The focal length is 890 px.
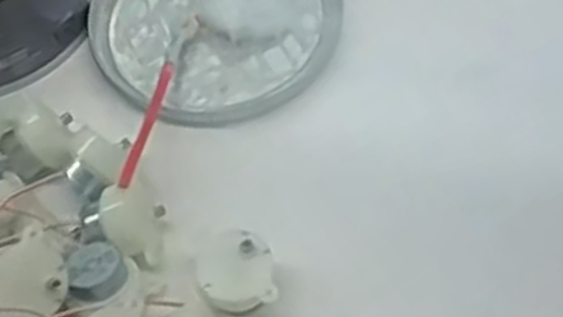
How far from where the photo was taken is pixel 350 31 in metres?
0.458

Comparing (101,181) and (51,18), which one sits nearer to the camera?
(101,181)

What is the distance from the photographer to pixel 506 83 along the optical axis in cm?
43.5

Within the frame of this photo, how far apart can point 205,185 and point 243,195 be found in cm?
1.9

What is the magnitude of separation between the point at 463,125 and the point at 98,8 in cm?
19.9

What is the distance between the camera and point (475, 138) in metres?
0.424

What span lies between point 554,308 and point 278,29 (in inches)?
7.73

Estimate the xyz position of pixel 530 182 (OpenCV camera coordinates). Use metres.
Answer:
(0.116, 0.011, 0.411)

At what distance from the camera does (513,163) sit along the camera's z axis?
417 millimetres

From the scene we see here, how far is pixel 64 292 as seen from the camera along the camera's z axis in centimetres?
37.0

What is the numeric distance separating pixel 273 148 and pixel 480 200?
0.335ft

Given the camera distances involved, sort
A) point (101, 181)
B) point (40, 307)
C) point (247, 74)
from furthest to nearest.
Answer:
point (247, 74) > point (101, 181) > point (40, 307)

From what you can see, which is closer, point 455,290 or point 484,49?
point 455,290

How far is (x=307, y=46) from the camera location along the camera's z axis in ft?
1.508

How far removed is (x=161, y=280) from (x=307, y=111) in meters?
0.107

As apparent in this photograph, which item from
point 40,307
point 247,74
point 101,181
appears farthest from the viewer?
point 247,74

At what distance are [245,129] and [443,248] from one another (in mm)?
111

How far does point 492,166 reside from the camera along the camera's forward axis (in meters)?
0.418

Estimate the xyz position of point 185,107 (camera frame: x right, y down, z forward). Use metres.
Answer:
(-0.047, -0.025, 0.445)

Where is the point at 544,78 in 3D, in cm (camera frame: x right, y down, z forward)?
(13.0, -4.0, 43.3)

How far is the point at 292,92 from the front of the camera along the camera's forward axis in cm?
44.4

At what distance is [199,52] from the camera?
18.49 inches

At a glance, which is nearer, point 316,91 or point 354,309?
point 354,309
